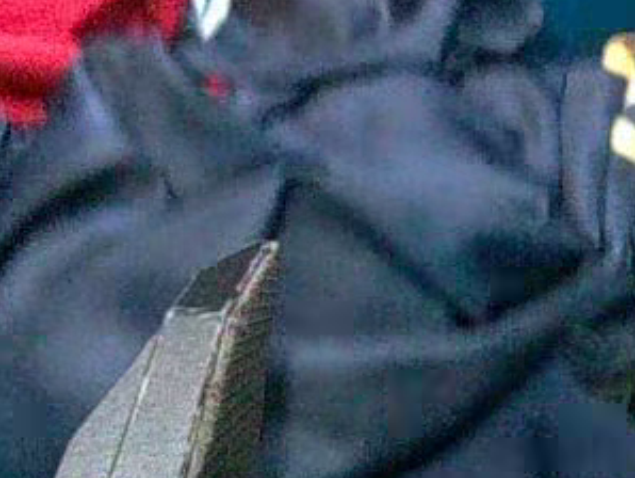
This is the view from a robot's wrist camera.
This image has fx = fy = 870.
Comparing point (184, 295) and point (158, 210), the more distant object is point (158, 210).
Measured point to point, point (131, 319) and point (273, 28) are 124 mm apart.
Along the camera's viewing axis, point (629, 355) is 178 mm out.
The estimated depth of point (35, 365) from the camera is 149 mm.
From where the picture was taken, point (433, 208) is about 165 mm away.
